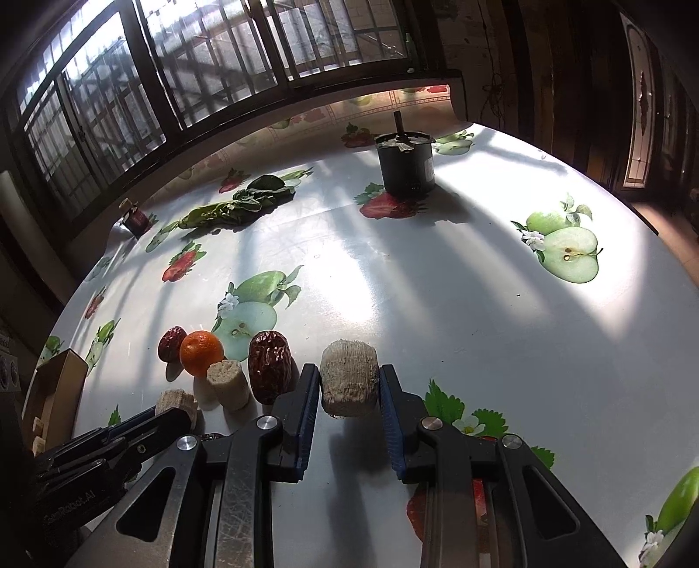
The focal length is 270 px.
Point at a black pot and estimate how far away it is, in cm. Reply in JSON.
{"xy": [405, 164], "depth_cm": 23.1}
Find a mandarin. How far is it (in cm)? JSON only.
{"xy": [200, 353], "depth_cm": 15.5}
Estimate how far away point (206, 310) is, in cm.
21.6
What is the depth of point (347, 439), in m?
0.121
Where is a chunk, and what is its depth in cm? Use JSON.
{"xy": [228, 385], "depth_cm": 13.5}
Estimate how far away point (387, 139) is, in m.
0.250
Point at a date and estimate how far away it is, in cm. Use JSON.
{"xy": [269, 366], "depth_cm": 13.7}
